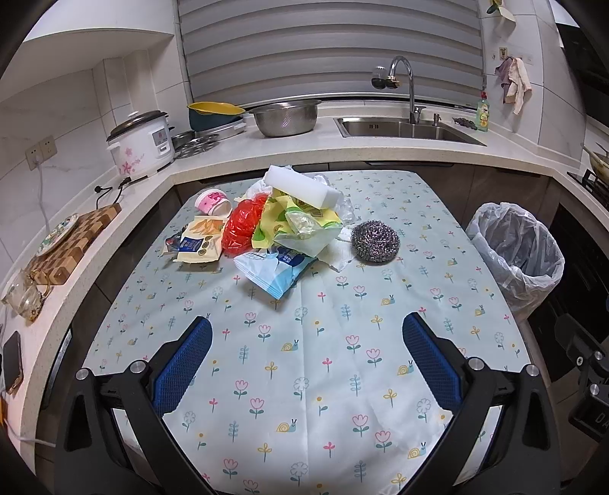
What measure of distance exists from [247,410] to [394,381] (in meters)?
0.16

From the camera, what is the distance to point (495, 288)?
26.6cm

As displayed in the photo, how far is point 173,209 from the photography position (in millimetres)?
685

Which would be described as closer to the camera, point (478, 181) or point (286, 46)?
point (478, 181)

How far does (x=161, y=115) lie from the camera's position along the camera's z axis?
62.9 cm

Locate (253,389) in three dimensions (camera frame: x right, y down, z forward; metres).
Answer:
(-0.057, 0.156, 0.219)

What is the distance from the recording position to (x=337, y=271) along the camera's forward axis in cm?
34.4

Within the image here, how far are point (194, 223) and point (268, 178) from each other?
0.703ft

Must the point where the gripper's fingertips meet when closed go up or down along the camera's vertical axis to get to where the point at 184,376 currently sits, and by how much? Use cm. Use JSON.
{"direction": "down", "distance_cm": 1.8}

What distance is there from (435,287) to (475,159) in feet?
1.88

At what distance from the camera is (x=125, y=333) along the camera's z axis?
0.929 ft

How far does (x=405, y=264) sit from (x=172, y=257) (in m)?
0.44

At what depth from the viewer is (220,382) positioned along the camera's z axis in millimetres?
228

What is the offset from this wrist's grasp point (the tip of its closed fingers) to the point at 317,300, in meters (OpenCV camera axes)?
(0.016, 0.037, 0.176)

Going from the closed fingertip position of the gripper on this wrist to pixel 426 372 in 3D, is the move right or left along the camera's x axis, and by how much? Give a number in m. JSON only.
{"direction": "right", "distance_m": 0.051}

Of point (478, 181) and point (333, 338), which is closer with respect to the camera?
point (333, 338)

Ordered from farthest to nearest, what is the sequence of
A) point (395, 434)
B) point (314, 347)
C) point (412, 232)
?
point (412, 232) → point (314, 347) → point (395, 434)

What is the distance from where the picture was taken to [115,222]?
44.8 centimetres

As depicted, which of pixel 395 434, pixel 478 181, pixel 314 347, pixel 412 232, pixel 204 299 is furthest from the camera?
pixel 478 181

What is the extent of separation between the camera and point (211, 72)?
89.6cm

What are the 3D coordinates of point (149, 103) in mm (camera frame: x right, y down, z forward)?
(-884, -816, 924)

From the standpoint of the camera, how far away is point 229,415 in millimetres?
195

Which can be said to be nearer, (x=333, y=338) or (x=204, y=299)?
(x=333, y=338)

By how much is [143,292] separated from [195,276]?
11.7cm

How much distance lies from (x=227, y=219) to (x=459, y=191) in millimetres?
734

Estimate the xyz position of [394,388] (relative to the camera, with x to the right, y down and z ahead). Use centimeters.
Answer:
(9.3, 14.8, 20.0)

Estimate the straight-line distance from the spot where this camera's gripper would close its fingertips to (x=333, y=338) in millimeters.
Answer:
153
